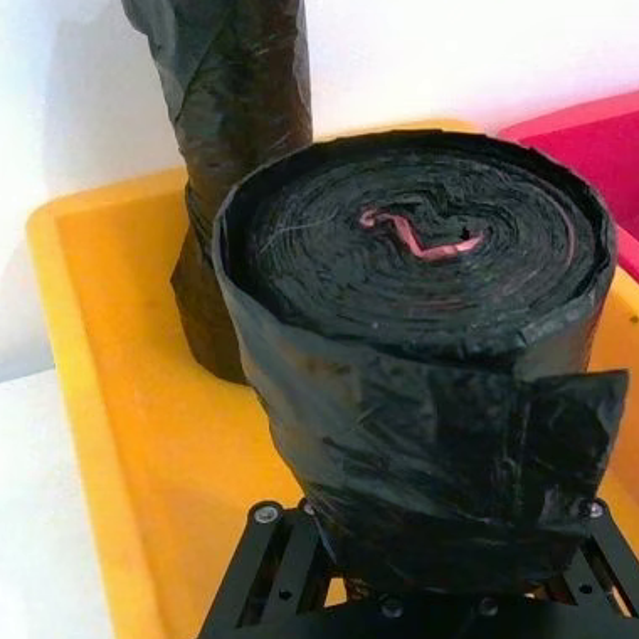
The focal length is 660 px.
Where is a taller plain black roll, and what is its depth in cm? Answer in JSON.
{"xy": [416, 279], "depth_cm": 9.7}
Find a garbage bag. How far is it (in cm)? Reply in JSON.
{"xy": [226, 44], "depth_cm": 17.8}
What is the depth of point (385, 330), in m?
0.090
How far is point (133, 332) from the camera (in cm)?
28.2
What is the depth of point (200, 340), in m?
0.273
